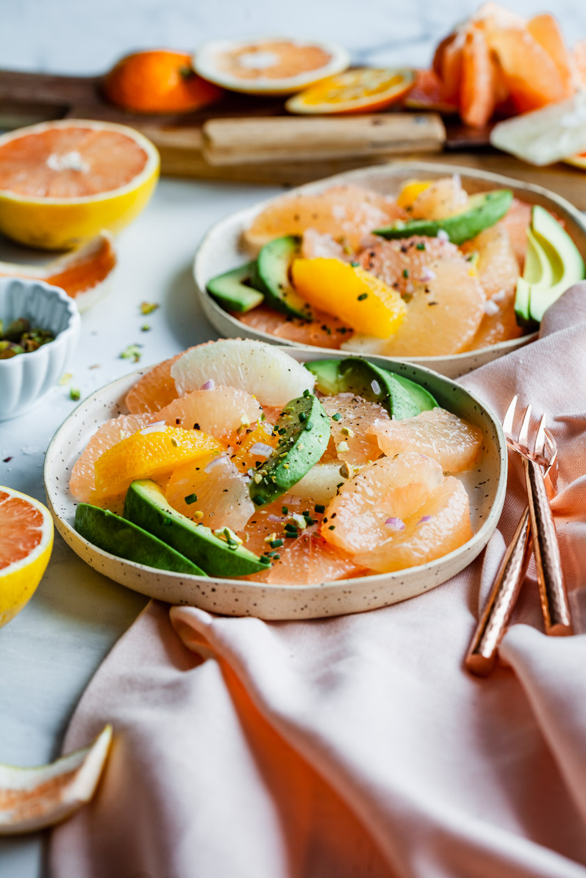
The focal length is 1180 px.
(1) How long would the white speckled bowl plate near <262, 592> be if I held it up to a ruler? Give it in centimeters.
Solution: 19.7 cm
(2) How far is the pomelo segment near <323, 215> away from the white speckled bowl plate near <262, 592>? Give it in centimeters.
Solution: 33.4 cm
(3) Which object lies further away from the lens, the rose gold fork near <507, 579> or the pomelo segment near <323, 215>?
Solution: The pomelo segment
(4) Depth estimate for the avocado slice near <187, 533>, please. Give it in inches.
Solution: 20.3 in
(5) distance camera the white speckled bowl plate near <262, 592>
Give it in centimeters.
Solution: 50.4 cm
